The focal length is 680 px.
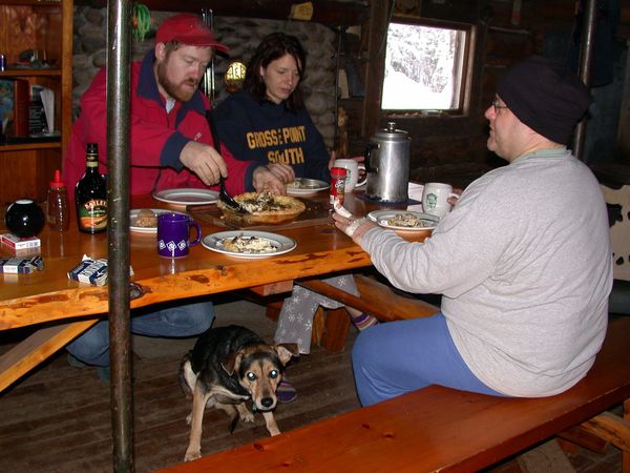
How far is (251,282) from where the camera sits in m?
2.01

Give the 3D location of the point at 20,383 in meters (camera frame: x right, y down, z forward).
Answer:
(-1.37, 0.68, 3.18)

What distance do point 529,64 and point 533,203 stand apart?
0.41 m

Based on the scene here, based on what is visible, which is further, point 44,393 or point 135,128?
point 44,393

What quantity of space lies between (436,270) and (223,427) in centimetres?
144

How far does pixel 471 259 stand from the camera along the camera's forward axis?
1.84 m

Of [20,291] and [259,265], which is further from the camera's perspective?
[259,265]

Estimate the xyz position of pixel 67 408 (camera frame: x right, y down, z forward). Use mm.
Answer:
(-1076, 747, 2980)

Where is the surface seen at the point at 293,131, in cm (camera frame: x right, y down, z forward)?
(-12, -57, 372)

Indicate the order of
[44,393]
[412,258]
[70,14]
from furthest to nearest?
1. [70,14]
2. [44,393]
3. [412,258]

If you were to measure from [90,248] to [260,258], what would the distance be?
0.51 meters

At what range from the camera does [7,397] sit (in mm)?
3049

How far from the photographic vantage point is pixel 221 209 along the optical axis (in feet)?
8.45

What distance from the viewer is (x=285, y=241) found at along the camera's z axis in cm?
221

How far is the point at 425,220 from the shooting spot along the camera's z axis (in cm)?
262

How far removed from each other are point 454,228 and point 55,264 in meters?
1.10

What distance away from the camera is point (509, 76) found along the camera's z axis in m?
1.92

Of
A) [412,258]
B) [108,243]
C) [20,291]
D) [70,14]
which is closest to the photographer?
[108,243]

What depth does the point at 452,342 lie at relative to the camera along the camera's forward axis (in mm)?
2086

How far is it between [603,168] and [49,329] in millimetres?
2976

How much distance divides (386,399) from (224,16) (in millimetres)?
3848

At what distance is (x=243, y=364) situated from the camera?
2.52 metres

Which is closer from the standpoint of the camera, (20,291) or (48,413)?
(20,291)
